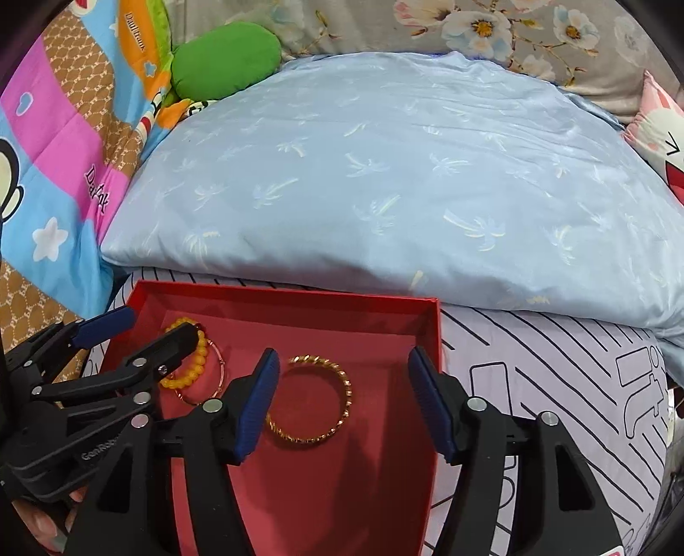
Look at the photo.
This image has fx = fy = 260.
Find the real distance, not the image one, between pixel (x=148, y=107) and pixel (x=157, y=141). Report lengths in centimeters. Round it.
It's about 9cm.
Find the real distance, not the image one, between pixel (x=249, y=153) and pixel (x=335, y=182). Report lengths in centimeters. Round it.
It's about 14cm.
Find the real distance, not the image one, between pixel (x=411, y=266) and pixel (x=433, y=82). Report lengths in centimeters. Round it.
It's about 51cm.
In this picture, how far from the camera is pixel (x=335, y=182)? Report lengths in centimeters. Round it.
That's 23cm.
